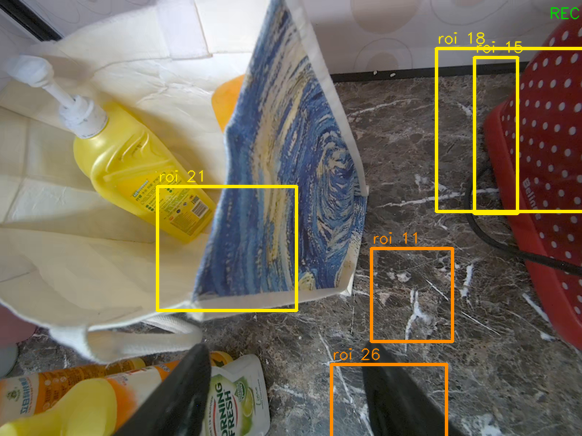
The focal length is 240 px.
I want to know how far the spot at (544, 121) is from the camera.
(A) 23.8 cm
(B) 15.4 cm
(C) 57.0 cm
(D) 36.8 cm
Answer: A
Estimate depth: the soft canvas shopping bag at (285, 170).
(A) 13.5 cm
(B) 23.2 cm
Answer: A
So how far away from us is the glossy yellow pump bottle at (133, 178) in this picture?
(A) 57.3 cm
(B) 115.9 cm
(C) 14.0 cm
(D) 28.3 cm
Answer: D
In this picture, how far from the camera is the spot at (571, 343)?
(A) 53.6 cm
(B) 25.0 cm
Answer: B
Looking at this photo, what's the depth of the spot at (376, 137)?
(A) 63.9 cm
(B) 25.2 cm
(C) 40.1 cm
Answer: C
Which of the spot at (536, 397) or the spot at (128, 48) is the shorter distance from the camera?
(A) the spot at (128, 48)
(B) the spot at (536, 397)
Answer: A
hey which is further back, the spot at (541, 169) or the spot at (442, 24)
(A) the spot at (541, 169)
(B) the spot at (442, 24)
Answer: B
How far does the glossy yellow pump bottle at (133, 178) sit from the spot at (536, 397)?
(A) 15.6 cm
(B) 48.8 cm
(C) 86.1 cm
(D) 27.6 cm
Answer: B
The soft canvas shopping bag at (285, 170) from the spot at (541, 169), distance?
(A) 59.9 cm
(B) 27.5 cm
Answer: B
